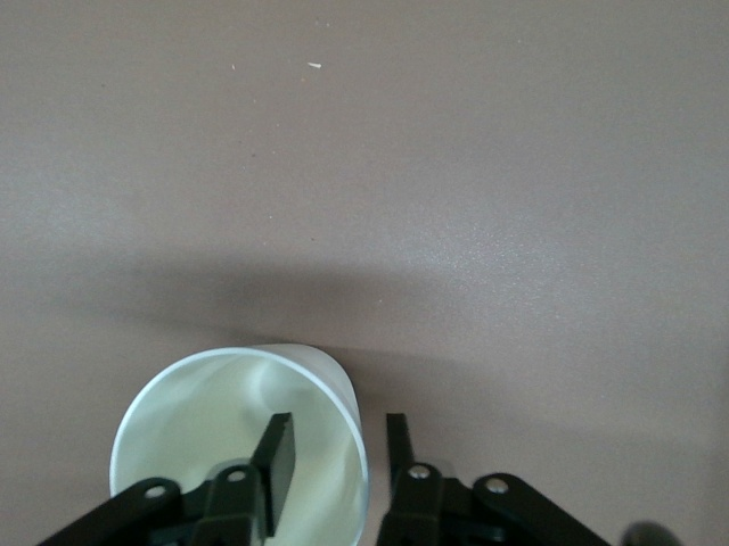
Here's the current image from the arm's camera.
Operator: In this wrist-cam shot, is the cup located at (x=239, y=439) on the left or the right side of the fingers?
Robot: left
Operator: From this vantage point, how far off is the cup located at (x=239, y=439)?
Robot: about 7.2 in
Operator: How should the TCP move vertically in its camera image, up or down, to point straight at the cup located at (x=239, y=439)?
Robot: down
